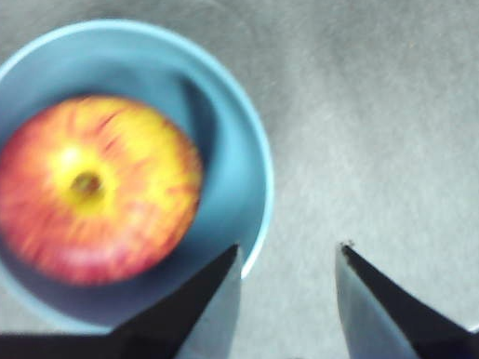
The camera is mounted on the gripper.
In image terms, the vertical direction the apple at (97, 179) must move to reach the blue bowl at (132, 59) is up.
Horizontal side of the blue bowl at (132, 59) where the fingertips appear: right
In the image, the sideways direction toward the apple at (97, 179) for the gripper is left.
